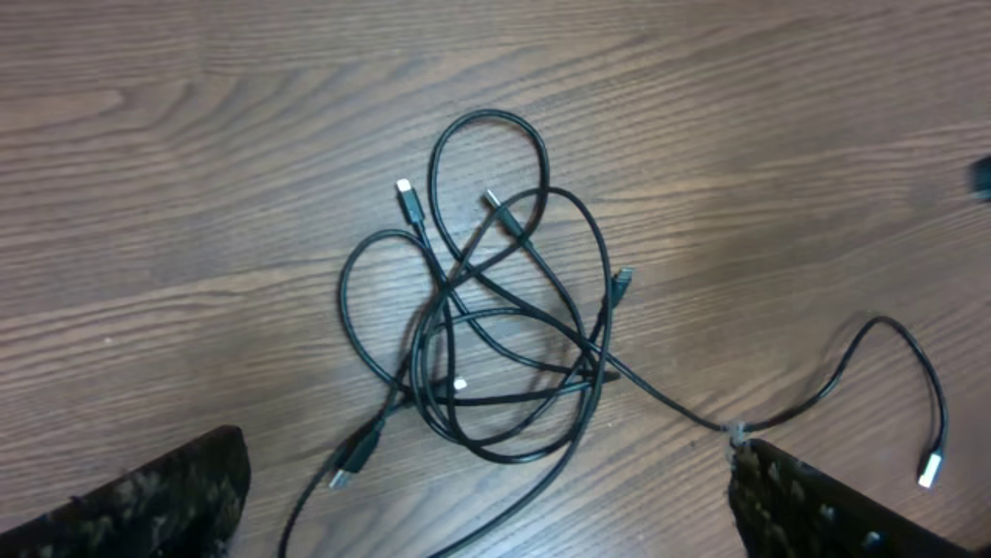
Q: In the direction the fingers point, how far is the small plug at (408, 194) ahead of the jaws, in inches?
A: 9.8in from the fingertips.
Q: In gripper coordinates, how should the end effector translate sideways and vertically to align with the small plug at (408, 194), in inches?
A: You'd move 2.3in left and 0.9in down.
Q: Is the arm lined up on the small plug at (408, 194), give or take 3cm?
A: no
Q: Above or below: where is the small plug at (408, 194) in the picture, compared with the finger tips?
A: In the picture, the small plug at (408, 194) is above the finger tips.
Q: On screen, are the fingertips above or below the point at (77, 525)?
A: The fingertips appear above the point at (77, 525) in the photo.
